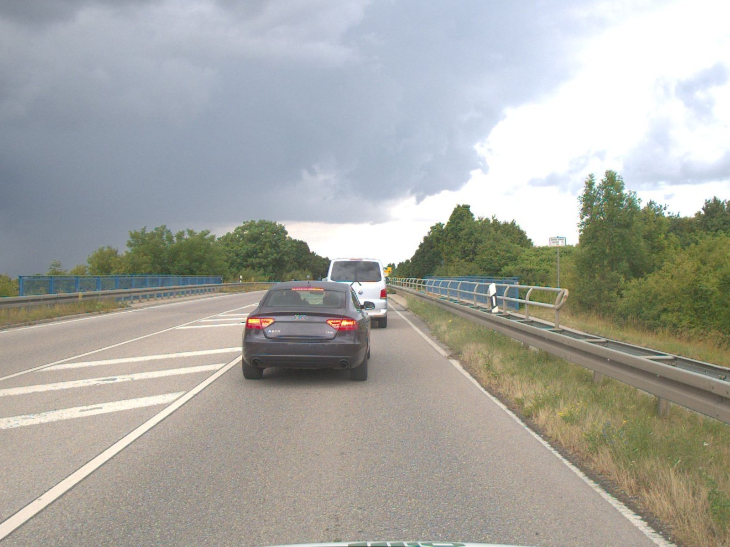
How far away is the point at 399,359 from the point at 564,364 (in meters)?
3.63

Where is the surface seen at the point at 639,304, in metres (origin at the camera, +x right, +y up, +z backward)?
(7.57, -0.82, -20.24)

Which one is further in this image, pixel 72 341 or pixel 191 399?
pixel 72 341

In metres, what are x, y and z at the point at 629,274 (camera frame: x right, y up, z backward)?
(8.60, -0.04, -23.93)

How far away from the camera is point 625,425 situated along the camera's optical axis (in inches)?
257

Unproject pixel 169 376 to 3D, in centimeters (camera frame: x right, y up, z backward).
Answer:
(-293, -147, -1107)

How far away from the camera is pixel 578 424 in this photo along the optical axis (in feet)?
22.8

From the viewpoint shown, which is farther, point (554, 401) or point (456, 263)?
point (456, 263)

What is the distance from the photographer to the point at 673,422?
704cm

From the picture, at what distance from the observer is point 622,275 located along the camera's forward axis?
23355 millimetres

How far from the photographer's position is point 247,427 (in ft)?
24.4

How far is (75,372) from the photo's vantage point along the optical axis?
11.3 metres

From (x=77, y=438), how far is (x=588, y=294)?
1932cm

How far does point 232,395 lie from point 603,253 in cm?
1759

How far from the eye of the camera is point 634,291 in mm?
20127

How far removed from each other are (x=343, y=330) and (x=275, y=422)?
2.50m

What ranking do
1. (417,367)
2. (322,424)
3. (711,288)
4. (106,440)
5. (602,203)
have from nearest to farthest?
(106,440) → (322,424) → (417,367) → (711,288) → (602,203)

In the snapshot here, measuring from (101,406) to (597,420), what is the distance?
544cm

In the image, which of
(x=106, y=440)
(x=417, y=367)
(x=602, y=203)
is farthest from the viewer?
(x=602, y=203)

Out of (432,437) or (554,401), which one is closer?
(432,437)

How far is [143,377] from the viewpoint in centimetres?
1095

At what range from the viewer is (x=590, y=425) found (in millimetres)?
6724

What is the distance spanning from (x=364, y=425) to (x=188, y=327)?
44.7 feet
